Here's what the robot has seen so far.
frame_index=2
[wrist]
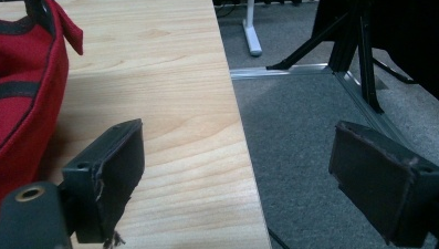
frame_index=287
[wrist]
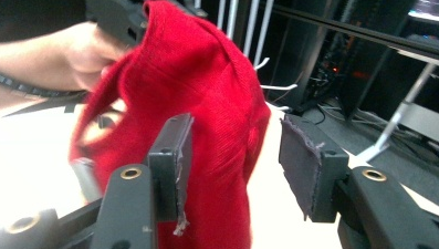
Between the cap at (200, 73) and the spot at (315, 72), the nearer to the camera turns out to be the cap at (200, 73).
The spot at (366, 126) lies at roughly 196.8 cm from the camera.
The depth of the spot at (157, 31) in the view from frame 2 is 30.2 cm.
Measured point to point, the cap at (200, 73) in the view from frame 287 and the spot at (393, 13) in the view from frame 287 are 184.2 cm apart.
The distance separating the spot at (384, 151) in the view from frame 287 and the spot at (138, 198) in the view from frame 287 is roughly 203.8 cm.
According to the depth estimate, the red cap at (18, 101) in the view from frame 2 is 13.7 cm from the camera.
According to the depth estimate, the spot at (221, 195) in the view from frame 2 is 13.8 cm from the camera.
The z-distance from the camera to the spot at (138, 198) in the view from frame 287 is 5.7 cm.
